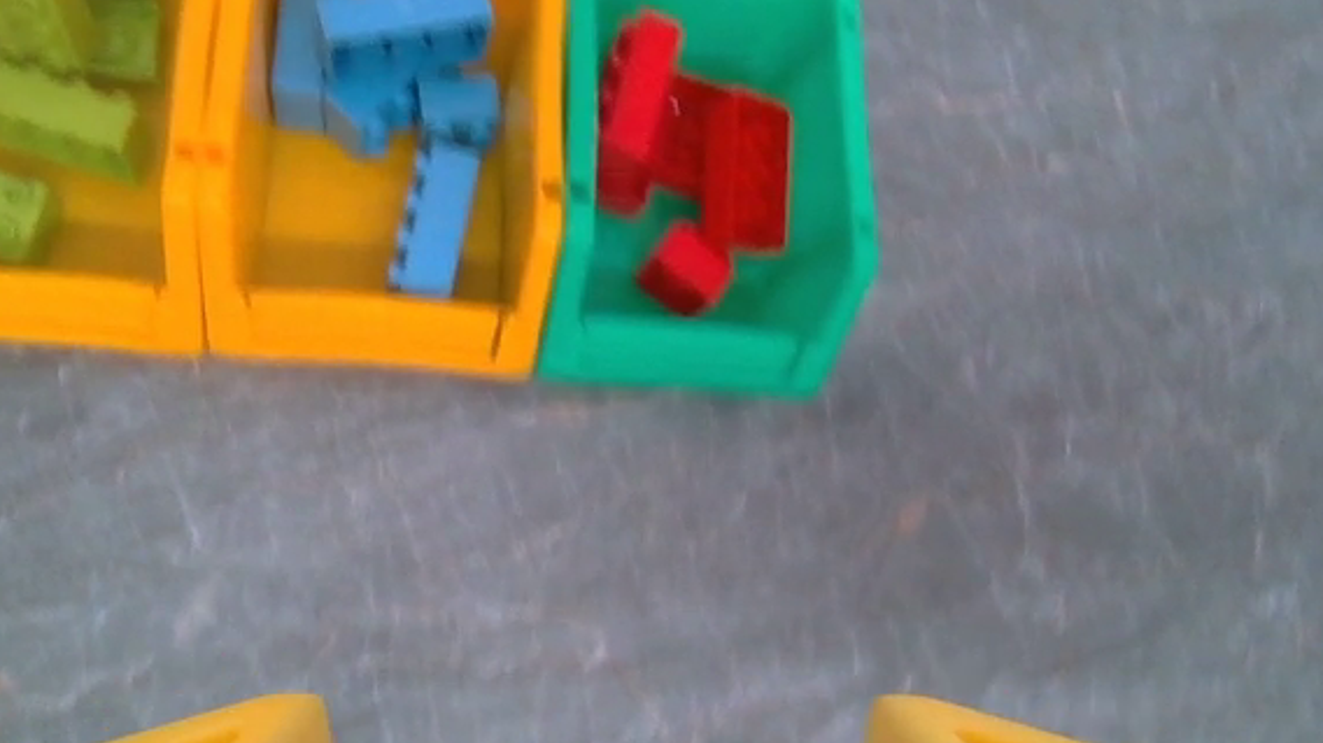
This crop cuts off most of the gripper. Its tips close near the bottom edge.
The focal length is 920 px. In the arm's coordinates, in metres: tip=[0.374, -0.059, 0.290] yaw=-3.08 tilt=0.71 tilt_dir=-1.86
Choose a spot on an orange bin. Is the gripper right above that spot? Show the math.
Orange bin: pixel (529, 143)
Going straight down, the gripper lands at: (401, 631)
Offset right in the picture ~ 0.036 m
Offset up in the picture ~ 0.178 m
Picture right, in the arm's axes = (cos(yaw), sin(yaw)) = (cos(-3.08), sin(-3.08)) = (-0.998, -0.062)
Picture up, in the arm's axes = (-sin(yaw), cos(yaw)) = (0.062, -0.998)
Move = offset right * picture right + offset up * picture up = 0.036 * (-0.998, -0.062) + 0.178 * (0.062, -0.998) = (-0.025, -0.180) m
Goal = tip + move = (0.374, -0.059) + (-0.025, -0.180) = (0.349, -0.239) m
Length of the move = sqrt((-0.025)**2 + (-0.180)**2) = 0.182 m
Lined up (within 0.02 m)? 0.182 >= 0.02, so no
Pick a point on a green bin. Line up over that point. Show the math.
Green bin: pixel (839, 117)
Going straight down, the gripper lands at: (401, 631)
Offset right in the picture ~ 0.157 m
Offset up in the picture ~ 0.198 m
Picture right, in the arm's axes = (cos(yaw), sin(yaw)) = (cos(-3.08), sin(-3.08)) = (-0.998, -0.062)
Picture up, in the arm's axes = (-sin(yaw), cos(yaw)) = (0.062, -0.998)
Move = offset right * picture right + offset up * picture up = 0.157 * (-0.998, -0.062) + 0.198 * (0.062, -0.998) = (-0.144, -0.207) m
Goal = tip + move = (0.374, -0.059) + (-0.144, -0.207) = (0.230, -0.266) m
Length of the move = sqrt((-0.144)**2 + (-0.207)**2) = 0.252 m
Lined up already (within 0.02 m)? 0.252 >= 0.02, so no
